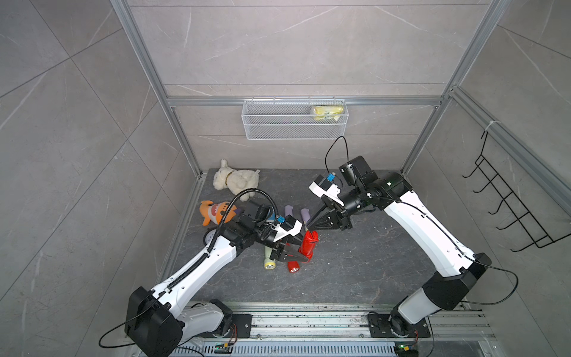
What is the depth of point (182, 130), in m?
1.054
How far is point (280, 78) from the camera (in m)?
0.869
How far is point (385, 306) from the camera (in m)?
0.802
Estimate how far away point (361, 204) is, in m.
0.551
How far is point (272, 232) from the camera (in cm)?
60.9
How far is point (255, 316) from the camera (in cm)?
78.6
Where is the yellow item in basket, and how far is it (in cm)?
(322, 112), 86.4 cm
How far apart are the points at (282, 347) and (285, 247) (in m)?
0.387
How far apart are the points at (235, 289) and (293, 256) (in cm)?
38.6
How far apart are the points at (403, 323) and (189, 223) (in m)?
0.937
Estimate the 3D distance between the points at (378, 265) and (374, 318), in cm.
20.8
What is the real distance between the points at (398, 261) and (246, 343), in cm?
65.6
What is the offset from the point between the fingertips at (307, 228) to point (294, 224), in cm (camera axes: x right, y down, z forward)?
-3.4, -1.1, -1.4
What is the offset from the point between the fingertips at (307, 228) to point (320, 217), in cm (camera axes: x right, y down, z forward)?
3.0, -3.0, -2.3
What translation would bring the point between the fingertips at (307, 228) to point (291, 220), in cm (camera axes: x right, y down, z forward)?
-4.2, -2.1, -1.2
